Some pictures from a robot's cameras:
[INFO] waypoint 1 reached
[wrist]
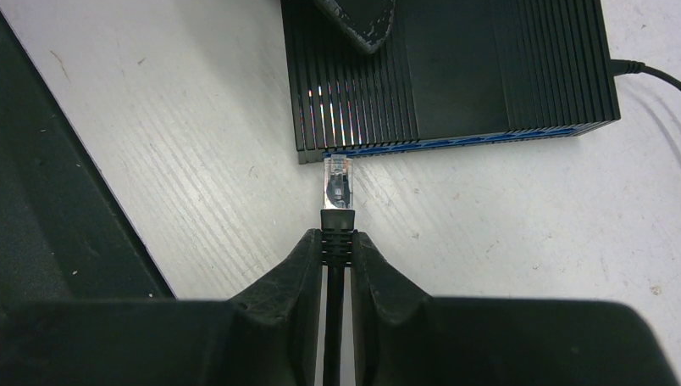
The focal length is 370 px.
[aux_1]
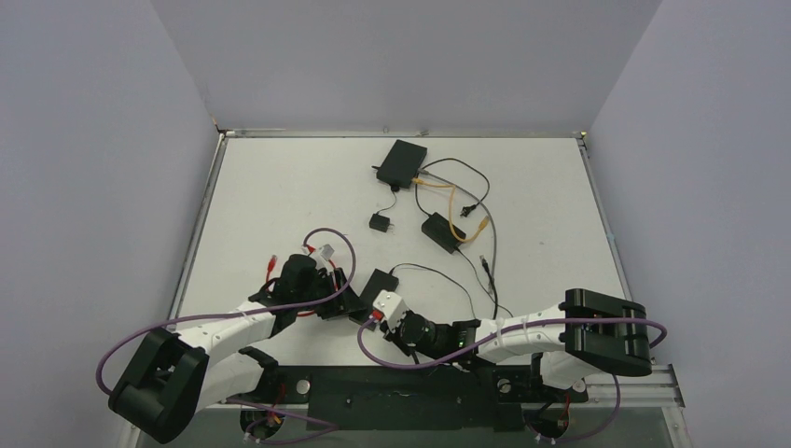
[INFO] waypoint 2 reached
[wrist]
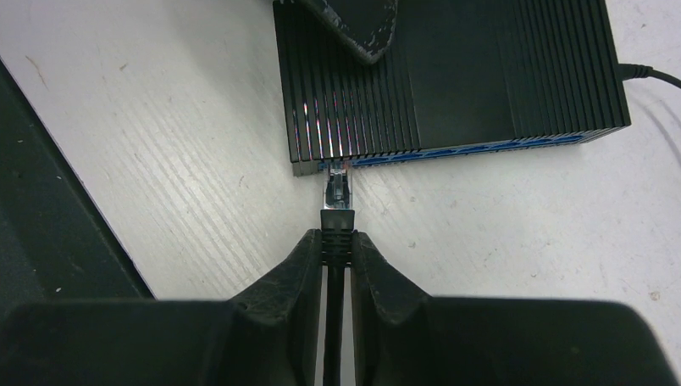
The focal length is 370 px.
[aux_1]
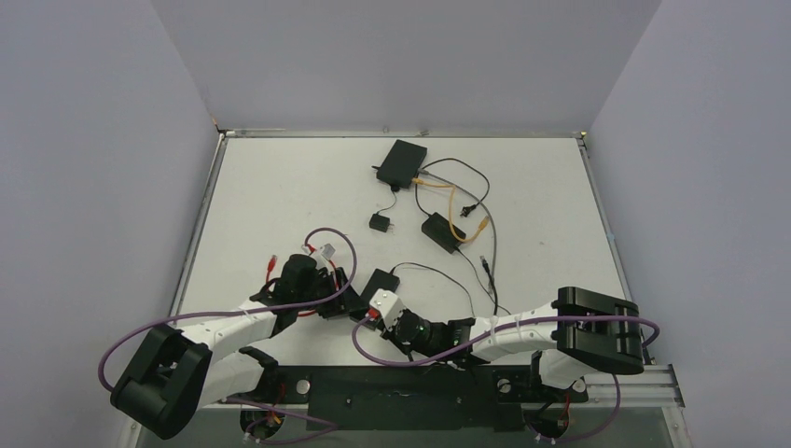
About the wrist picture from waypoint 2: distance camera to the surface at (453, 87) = 14.6 cm
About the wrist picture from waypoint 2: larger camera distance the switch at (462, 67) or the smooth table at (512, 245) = the smooth table
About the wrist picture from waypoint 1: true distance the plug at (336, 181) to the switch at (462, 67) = 7.2 cm
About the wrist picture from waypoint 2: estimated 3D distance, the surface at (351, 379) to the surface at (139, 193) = 12.4 cm
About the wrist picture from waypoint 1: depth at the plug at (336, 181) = 14.5 cm
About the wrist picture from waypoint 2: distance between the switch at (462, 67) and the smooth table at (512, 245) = 8.5 cm
